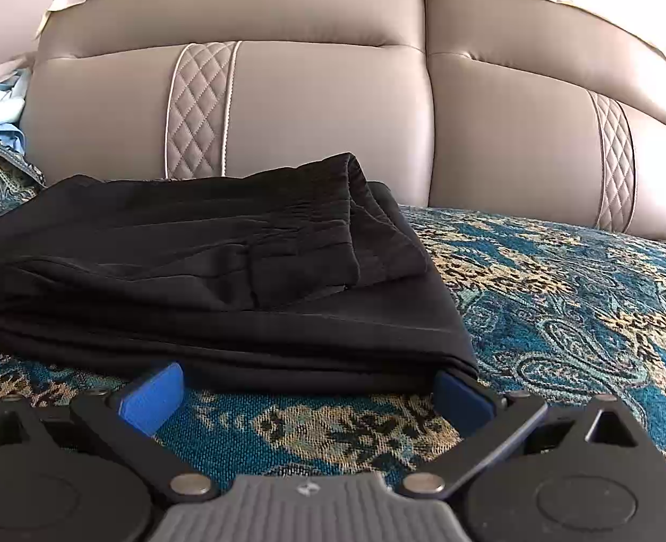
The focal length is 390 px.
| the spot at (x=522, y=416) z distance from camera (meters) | 0.077 |
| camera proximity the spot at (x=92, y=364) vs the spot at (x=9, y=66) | spot at (x=92, y=364) |
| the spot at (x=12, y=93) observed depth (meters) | 0.488 |
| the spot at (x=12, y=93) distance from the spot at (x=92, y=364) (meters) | 0.695 |
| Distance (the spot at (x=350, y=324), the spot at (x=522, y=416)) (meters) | 0.072 |
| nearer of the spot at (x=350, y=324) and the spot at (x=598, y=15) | spot at (x=350, y=324) |
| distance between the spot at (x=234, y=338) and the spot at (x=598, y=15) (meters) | 0.844 |
